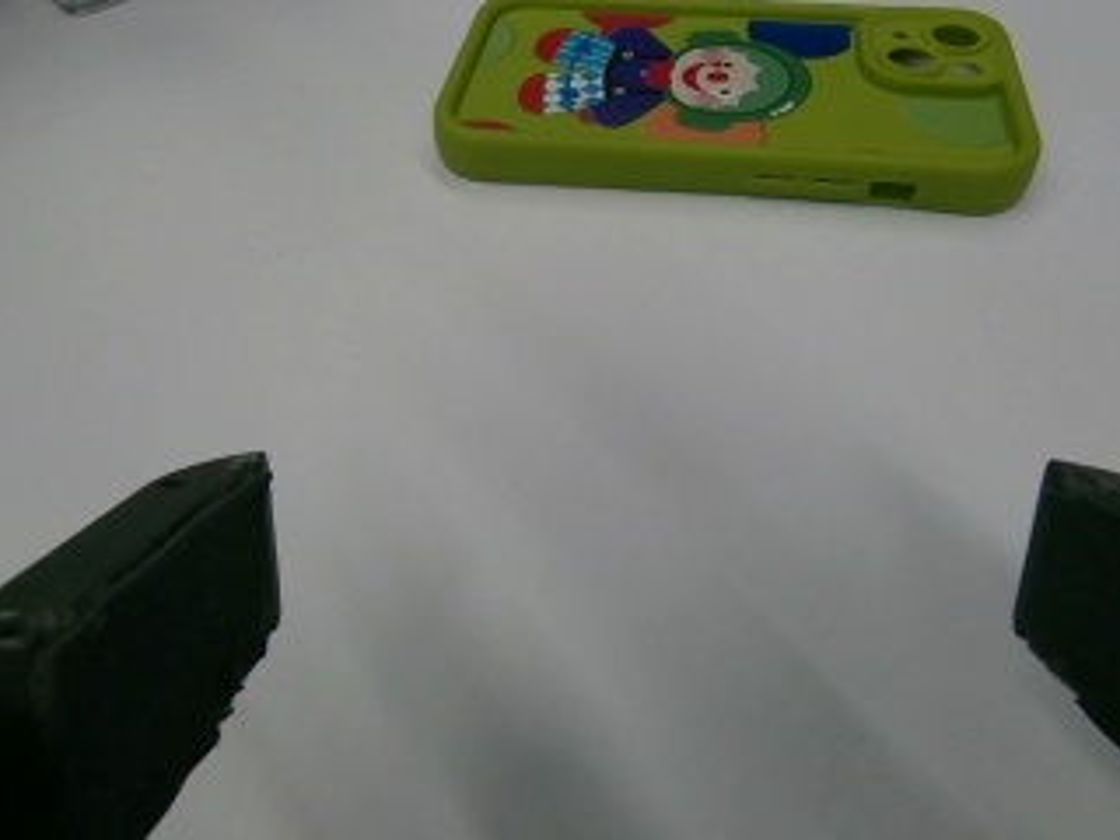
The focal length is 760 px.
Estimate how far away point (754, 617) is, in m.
0.130
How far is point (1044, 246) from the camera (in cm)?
17.6
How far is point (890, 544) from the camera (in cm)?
13.7
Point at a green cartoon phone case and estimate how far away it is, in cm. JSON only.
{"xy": [841, 103], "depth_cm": 19.5}
